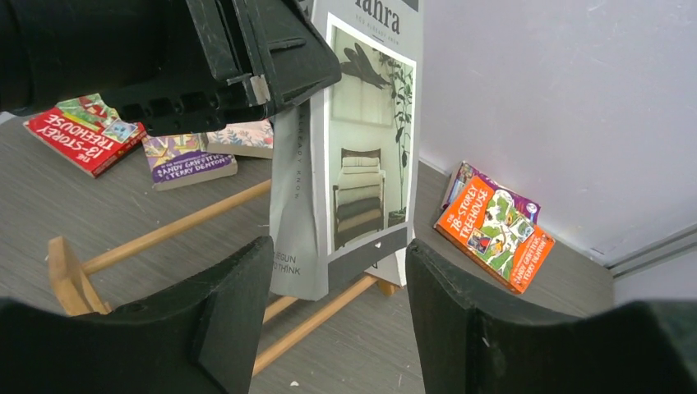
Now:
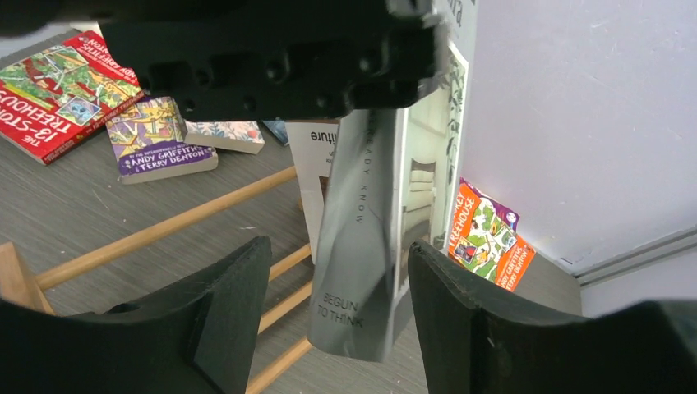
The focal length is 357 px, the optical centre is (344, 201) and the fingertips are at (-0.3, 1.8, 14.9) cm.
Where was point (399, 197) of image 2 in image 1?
[324, 178]
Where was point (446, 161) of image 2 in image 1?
[397, 147]
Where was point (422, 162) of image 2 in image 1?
[358, 150]
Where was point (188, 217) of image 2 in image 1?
[204, 214]
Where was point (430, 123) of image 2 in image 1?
[365, 118]
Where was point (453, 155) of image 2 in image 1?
[405, 142]
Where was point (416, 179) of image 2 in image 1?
[351, 164]
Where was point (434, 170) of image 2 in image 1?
[379, 155]
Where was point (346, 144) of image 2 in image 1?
[280, 141]
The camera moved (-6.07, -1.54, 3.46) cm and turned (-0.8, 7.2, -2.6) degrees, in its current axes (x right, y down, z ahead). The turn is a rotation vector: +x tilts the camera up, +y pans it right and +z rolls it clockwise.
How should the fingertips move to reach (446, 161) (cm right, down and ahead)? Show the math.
Same point in image 1: (397, 147)
Lens distortion: small
Without the rotation = (397, 147) rotated by (0.8, -7.2, 2.6) degrees = (354, 144)
Parallax in x = 354 - 446 = -92 px
Pixels from centre = 354 - 344 = 10 px
Depth = (focal length * move right - pixels from centre * move ahead) / parallax = (357 * (-6.07) - 10 * 3.46) / (-92) = (-2166.99 - 34.6) / (-92) = -2201.59 / (-92) = 23.9 cm
Right of the camera = (x - centre x) * depth / focal length = (446 - 344) * 23.9 / 357 = 6.8 cm
Down from the camera = (y - centre y) * depth / focal length = (161 - 201) * 23.9 / 357 = -2.7 cm
From the fingertips = (right, down, depth) - fingertips = (6.8, -2.7, 23.9) - (-0.3, 1.8, 14.9) = (7.1, -4.5, 9.0) cm
Between the fingers? no
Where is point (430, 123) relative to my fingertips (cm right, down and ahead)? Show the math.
Same point in image 1: (365, 118)
Lens distortion: small
Without the rotation = (365, 118) rotated by (0.8, -7.2, 2.6) degrees = (324, 113)
Parallax in x = 324 - 430 = -106 px
Pixels from centre = 324 - 344 = -20 px
Depth = (focal length * move right - pixels from centre * move ahead) / parallax = (357 * (-6.07) - (-20) * 3.46) / (-106) = (-2166.99 - (-69.2)) / (-106) = -2097.79 / (-106) = 19.8 cm
Right of the camera = (x - centre x) * depth / focal length = (430 - 344) * 19.8 / 357 = 4.8 cm
Down from the camera = (y - centre y) * depth / focal length = (123 - 201) * 19.8 / 357 = -4.3 cm
From the fingertips = (right, down, depth) - fingertips = (4.8, -4.3, 19.8) - (-0.3, 1.8, 14.9) = (5.1, -6.1, 4.9) cm
Between the fingers? no
